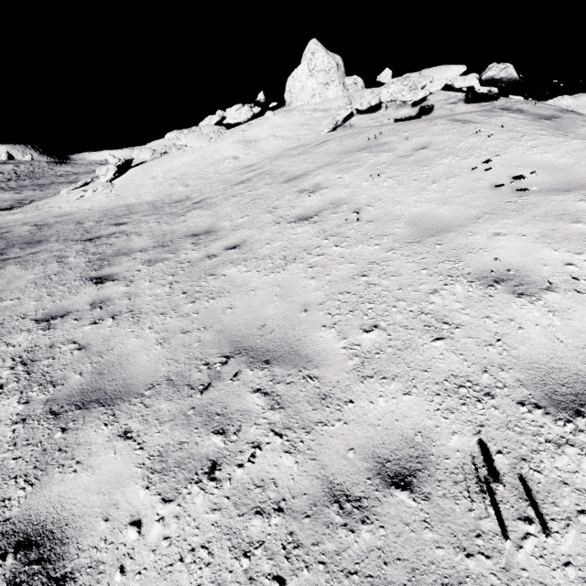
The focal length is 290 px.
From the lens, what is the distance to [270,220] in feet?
18.2

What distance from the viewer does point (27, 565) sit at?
1.73 meters

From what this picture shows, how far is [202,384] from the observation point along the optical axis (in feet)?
8.75

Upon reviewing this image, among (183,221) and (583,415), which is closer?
(583,415)

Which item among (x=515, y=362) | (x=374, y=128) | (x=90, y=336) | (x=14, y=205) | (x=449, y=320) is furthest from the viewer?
(x=14, y=205)

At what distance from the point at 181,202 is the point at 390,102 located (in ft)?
29.0

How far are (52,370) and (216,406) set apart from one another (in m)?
2.11

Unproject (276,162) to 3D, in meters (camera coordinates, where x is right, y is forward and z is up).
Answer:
(-0.49, 9.05, 4.03)

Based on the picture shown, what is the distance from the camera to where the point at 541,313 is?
2559 millimetres

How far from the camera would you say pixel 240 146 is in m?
12.3

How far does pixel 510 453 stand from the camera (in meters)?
1.94

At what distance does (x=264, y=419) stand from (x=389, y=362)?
1136 millimetres

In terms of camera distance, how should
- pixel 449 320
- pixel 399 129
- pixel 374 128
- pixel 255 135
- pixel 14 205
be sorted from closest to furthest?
pixel 449 320, pixel 399 129, pixel 374 128, pixel 255 135, pixel 14 205

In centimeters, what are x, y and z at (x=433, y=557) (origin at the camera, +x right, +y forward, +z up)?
(75, 157, -142)

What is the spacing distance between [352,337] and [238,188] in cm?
662

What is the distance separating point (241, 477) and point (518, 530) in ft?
5.40

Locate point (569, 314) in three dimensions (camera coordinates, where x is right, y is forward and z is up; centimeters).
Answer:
(237, 251, -18)

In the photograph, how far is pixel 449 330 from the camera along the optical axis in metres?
2.59

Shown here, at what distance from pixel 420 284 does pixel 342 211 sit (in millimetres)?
2442

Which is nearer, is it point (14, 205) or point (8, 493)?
point (8, 493)

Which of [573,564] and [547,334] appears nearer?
[573,564]

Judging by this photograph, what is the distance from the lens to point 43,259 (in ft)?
21.9

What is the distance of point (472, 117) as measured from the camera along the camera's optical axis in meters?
7.11
